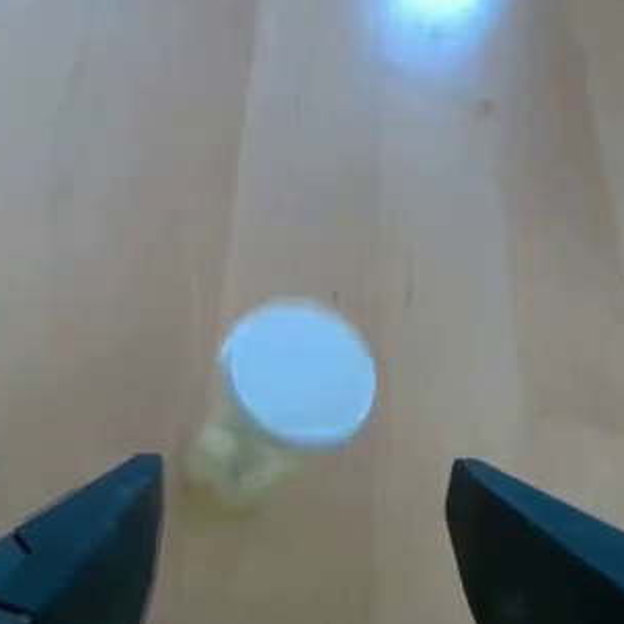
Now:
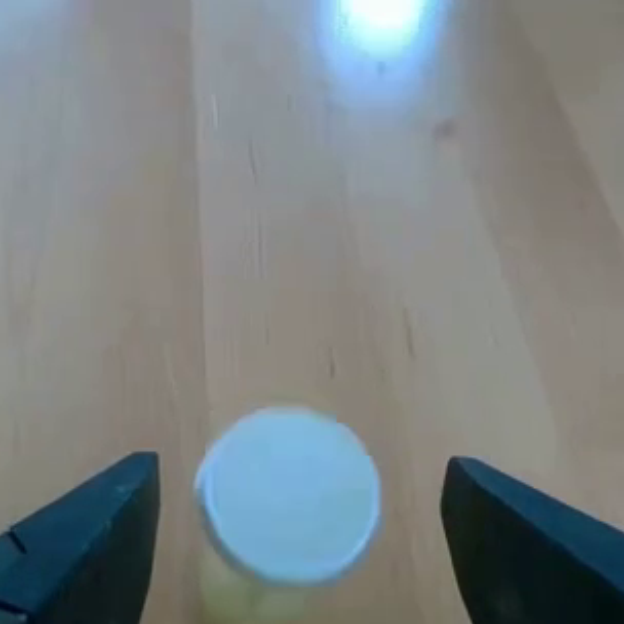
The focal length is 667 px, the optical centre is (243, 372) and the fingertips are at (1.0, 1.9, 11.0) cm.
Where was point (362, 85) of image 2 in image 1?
[415, 46]
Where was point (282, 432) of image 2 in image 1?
[298, 324]
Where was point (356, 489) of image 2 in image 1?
[355, 380]
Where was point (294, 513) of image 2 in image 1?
[302, 389]
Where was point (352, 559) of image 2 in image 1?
[343, 435]
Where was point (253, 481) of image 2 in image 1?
[272, 358]
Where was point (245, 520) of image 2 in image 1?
[261, 386]
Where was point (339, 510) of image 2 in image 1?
[342, 390]
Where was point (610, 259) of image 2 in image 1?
[603, 263]
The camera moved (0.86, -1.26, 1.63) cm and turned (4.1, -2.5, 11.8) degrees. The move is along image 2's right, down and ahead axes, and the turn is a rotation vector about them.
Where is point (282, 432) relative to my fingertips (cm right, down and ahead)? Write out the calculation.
In image 1: (298, 324)
Lens distortion: small
With the camera's turn undone = (298, 324) rotated by (-4.1, 2.5, -11.8) degrees = (321, 358)
Parallax in y = 358 − 432 = -74 px
Pixels from centre = 358 − 372 = -14 px
Depth = (focal length × move down − pixels from centre × move ahead) / parallax = (667 × (-1.26) − (-14) × 1.63) / (-74) = (-840.42 − (-22.82)) / (-74) = -817.6 / (-74) = 11.0 cm
Right of the camera = (x − centre x) × depth / focal length = (282 − 243) × 11.0 / 667 = 0.6 cm
Down from the camera = (y − centre y) × depth / focal length = (432 − 372) × 11.0 / 667 = 1.0 cm
Offset = (right, down, depth) − fingertips = (0.6, 1.0, 11.0) − (1.0, 1.9, 11.0) = (-0.4, -0.9, 0.0) cm
Between the fingers? yes
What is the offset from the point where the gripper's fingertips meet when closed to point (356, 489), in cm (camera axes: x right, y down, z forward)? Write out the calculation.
In image 1: (355, 380)
Lens distortion: small
With the camera's turn undone = (355, 380) rotated by (-4.1, 2.5, -11.8) degrees = (389, 401)
Parallax in y = 401 − 489 = -88 px
Pixels from centre = 401 − 372 = 29 px
Depth = (focal length × move down − pixels from centre × move ahead) / parallax = (667 × (-1.26) − 29 × 1.63) / (-88) = (-840.42 − 47.27) / (-88) = -887.69 / (-88) = 10.1 cm
Right of the camera = (x − centre x) × depth / focal length = (356 − 243) × 10.1 / 667 = 1.7 cm
Down from the camera = (y − centre y) × depth / focal length = (489 − 372) × 10.1 / 667 = 1.8 cm
Offset = (right, down, depth) − fingertips = (1.7, 1.8, 10.1) − (1.0, 1.9, 11.0) = (0.7, -0.1, -0.9) cm
Between the fingers? yes
